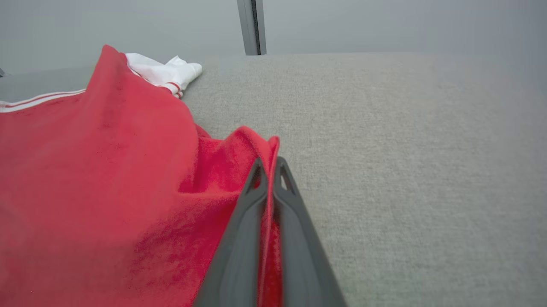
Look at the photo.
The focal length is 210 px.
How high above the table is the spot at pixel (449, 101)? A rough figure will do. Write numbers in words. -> zero millimetres
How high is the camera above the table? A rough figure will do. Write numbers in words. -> one hundred twenty-eight millimetres
